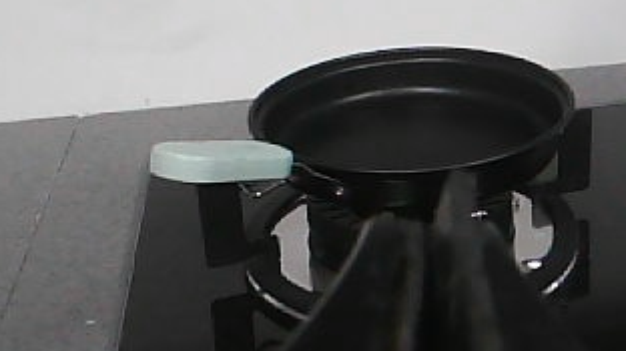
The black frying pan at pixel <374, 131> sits 55.1 centimetres from the camera.
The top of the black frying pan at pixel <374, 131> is 11.6 centimetres above the countertop.
